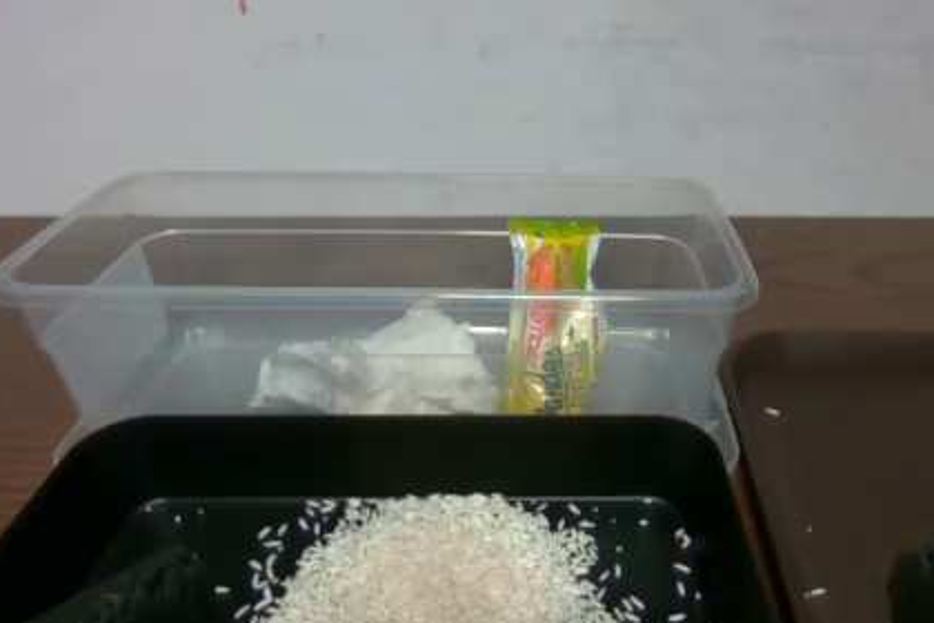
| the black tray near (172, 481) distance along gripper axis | 7.5 in |
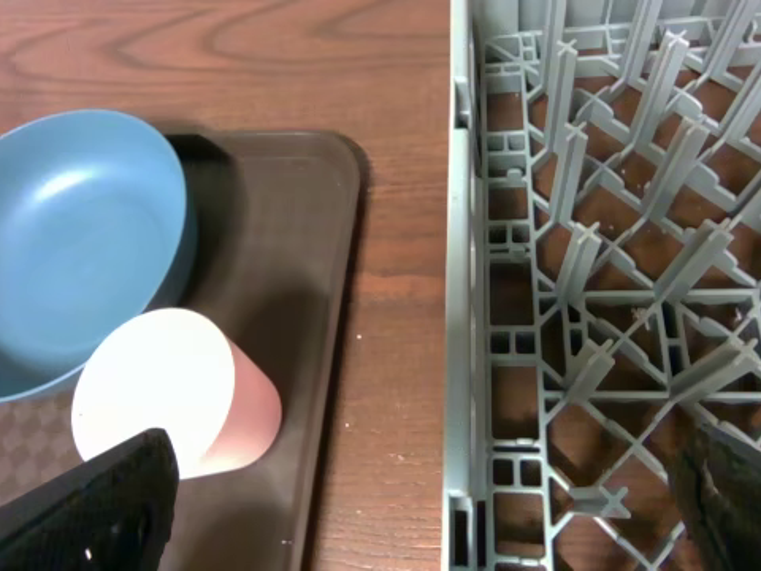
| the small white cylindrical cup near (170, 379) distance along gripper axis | 4.5 in |
